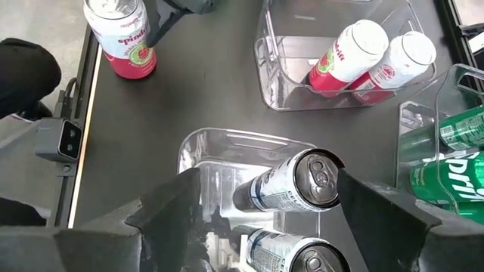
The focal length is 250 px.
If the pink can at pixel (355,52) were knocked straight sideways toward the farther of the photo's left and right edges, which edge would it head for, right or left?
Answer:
Left
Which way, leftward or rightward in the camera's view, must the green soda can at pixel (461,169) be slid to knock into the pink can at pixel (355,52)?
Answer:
Leftward
